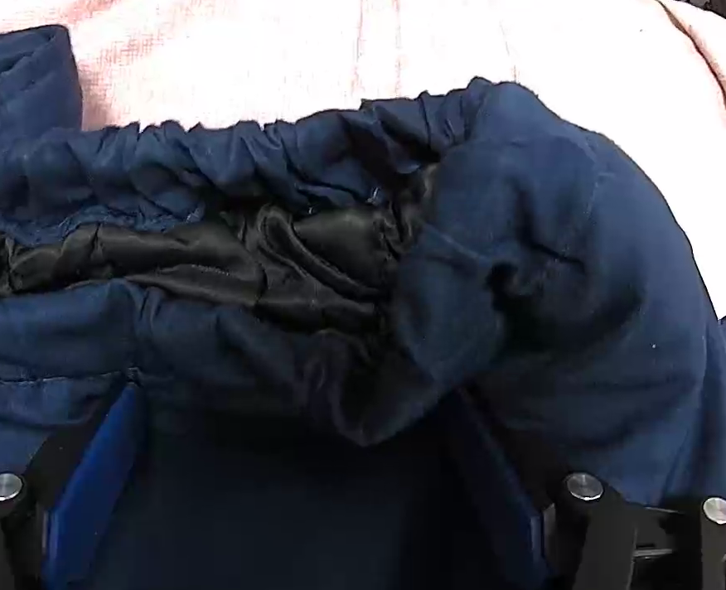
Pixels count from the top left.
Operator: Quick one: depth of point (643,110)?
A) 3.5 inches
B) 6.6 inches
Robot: B) 6.6 inches
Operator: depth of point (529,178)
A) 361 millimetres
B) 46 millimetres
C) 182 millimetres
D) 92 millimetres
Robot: D) 92 millimetres
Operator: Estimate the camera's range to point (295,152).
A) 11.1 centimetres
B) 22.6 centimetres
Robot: A) 11.1 centimetres
